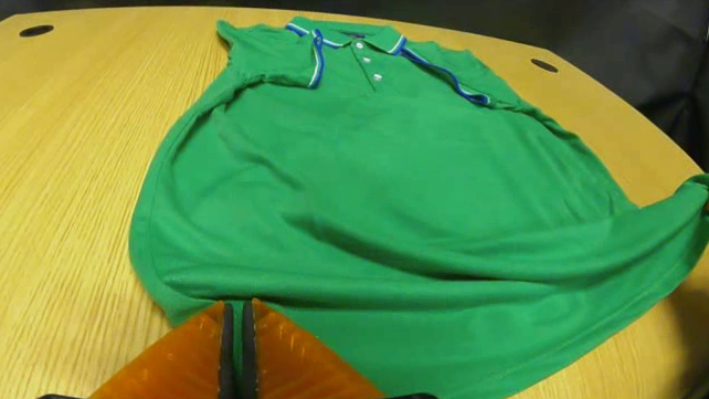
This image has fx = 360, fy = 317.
<question>What's the camera's distance to the green shirt at (389, 202), in centimetres?</question>
<answer>21.0 cm</answer>
<question>What's the as-the-crow-flies distance from the green shirt at (389, 202) to the surface at (506, 86), in centimetres?</question>
<answer>27.1 cm</answer>
<question>At what distance from the camera does the surface at (117, 314) appear, in centimetres?</question>
<answer>12.2 cm</answer>
<question>Give the 3D distance separating the surface at (197, 123) and the surface at (117, 314). Give it in centimetres.</question>
<answer>15.6 cm</answer>
<question>Depth to the surface at (139, 134), please. Give it in centimetres.</question>
<answer>20.2 cm</answer>
<question>From where this photo was taken, how far away is the surface at (506, 86), in centimetres?</question>
<answer>37.2 cm</answer>
<question>Say how far the surface at (156, 355) is from the surface at (179, 228). Give it in centimetres.</question>
<answer>8.7 cm</answer>
